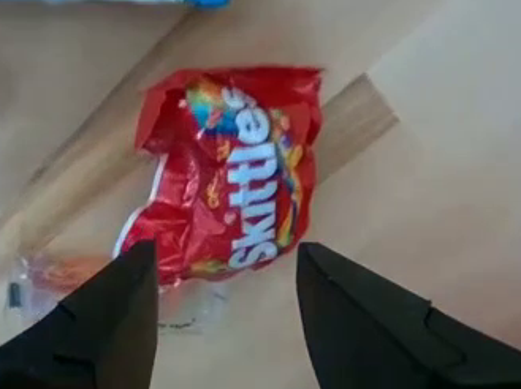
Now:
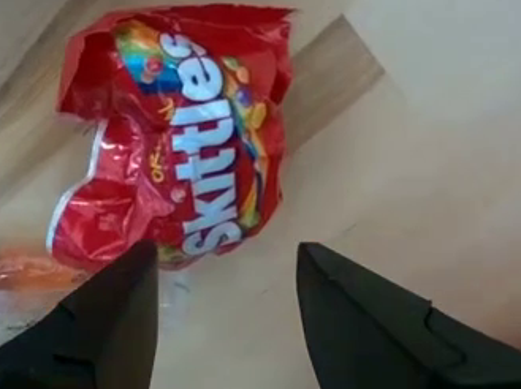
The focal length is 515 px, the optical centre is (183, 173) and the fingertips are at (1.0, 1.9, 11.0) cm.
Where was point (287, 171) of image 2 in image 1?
[316, 200]
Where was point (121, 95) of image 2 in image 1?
[184, 136]
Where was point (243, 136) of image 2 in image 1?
[284, 172]
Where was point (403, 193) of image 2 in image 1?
[413, 221]
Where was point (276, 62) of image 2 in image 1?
[309, 111]
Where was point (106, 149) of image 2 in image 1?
[166, 178]
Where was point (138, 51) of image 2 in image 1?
[204, 102]
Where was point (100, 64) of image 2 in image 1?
[172, 111]
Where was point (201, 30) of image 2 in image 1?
[252, 86]
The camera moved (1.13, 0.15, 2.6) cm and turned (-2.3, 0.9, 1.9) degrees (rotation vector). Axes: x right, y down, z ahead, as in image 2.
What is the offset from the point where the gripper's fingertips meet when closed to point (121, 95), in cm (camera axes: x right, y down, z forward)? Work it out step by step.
Match in image 1: (184, 136)
Lens distortion: small
With the camera's turn undone = (184, 136) rotated by (2.3, -0.9, -1.9) degrees = (174, 115)
Disparity in x = 174 - 121 = 53 px
Pixels from centre = 174 - 183 = -9 px
Depth = (focal length * move right - pixels from centre * move ahead) / disparity = (515 * 1.13 - (-9) * 2.6) / 53 = (581.95 - (-23.4)) / 53 = 605.35 / 53 = 11.4 cm
Right of the camera = (x - centre x) * depth / focal length = (121 - 183) * 11.4 / 515 = -1.4 cm
Down from the camera = (y - centre y) * depth / focal length = (95 - 173) * 11.4 / 515 = -1.7 cm
From the fingertips = (right, down, depth) - fingertips = (-1.4, -1.7, 11.4) - (1.0, 1.9, 11.0) = (-2.4, -3.6, 0.4) cm
Would closing now pinch that exact spot? no
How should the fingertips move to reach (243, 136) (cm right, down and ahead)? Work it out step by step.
Match in image 1: (284, 172)
Lens distortion: small
With the camera's turn undone = (284, 172) rotated by (2.3, -0.9, -1.9) degrees = (275, 148)
Disparity in x = 275 - 243 = 32 px
Pixels from centre = 275 - 183 = 92 px
Depth = (focal length * move right - pixels from centre * move ahead) / disparity = (515 * 1.13 - 92 * 2.6) / 32 = (581.95 - 239.2) / 32 = 342.75 / 32 = 10.7 cm
Right of the camera = (x - centre x) * depth / focal length = (243 - 183) * 10.7 / 515 = 1.2 cm
Down from the camera = (y - centre y) * depth / focal length = (136 - 173) * 10.7 / 515 = -0.8 cm
From the fingertips = (right, down, depth) - fingertips = (1.2, -0.8, 10.7) - (1.0, 1.9, 11.0) = (0.2, -2.7, -0.3) cm
Would closing now pinch that exact spot? no
